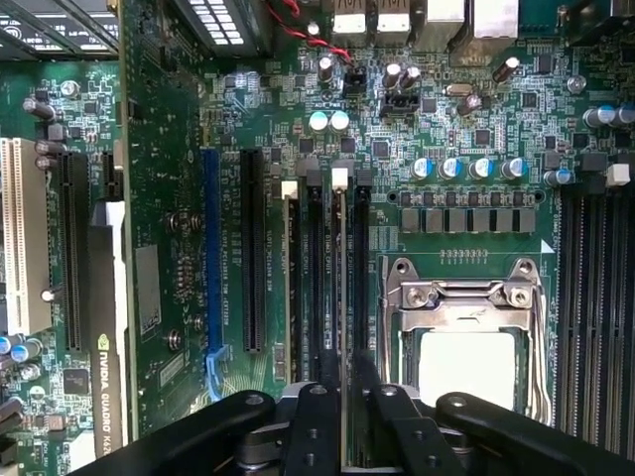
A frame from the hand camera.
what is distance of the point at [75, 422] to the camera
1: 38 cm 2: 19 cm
2
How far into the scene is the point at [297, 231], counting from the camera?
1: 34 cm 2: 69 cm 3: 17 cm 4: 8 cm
3
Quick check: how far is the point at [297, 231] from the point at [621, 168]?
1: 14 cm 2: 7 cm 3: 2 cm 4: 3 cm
1
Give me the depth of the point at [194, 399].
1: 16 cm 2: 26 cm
1
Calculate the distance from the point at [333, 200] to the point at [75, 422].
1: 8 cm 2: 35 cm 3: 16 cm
3
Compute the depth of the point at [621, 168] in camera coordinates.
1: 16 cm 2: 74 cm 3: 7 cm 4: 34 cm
1
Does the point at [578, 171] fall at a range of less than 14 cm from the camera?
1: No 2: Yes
1
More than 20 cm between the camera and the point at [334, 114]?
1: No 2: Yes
1
